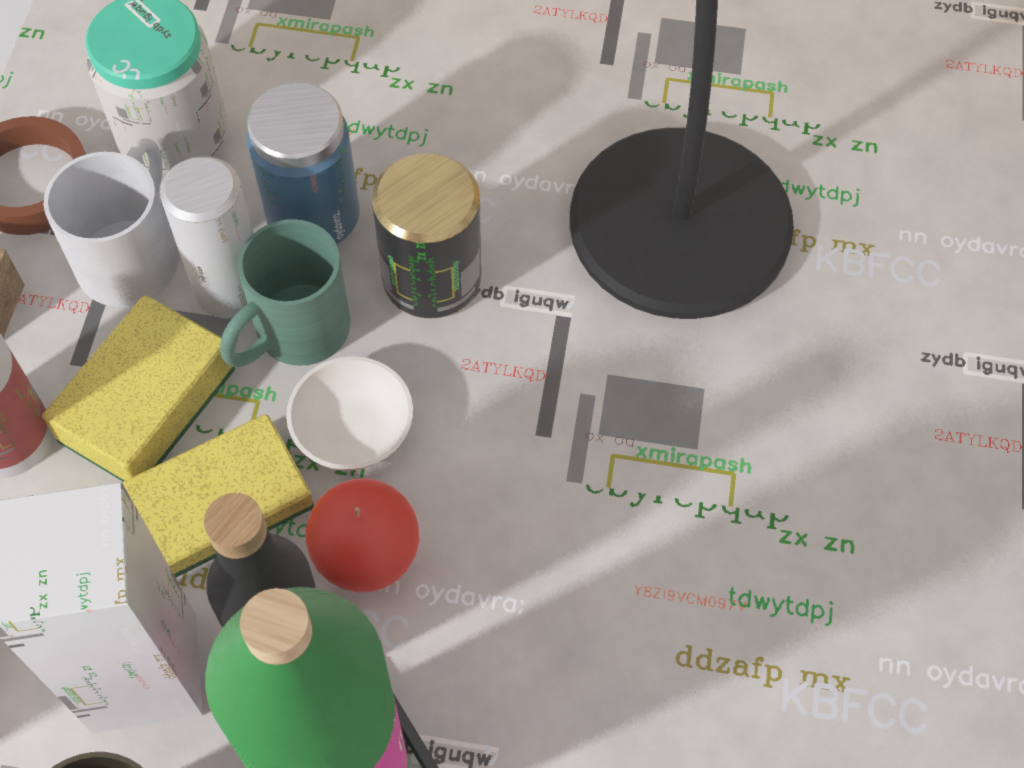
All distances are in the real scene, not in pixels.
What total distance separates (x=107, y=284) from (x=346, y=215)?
7.07 inches

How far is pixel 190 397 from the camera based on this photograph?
1010mm

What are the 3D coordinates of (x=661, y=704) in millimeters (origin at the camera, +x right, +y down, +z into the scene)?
(97, 207, 944)

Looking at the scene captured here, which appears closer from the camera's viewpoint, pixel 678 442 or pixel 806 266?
pixel 678 442

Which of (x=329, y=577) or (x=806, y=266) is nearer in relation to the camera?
(x=329, y=577)

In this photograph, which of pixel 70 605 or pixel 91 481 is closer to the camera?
pixel 70 605

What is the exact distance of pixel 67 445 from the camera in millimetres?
1016

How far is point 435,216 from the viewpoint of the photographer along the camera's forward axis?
38.85 inches

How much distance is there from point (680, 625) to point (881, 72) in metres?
0.506

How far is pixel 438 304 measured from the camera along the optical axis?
105.5cm

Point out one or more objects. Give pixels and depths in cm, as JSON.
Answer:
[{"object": "jar", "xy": [156, 79], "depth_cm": 103.8}, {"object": "box", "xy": [97, 608], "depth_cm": 74.6}]

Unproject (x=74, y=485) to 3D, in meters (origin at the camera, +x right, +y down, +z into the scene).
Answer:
(-0.303, 0.070, 1.012)

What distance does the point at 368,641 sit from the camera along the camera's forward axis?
2.330ft

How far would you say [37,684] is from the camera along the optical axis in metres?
0.946

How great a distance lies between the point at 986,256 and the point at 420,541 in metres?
0.482

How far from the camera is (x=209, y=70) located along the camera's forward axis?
1.078 metres

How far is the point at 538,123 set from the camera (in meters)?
1.162

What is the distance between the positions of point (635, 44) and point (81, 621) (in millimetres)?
681
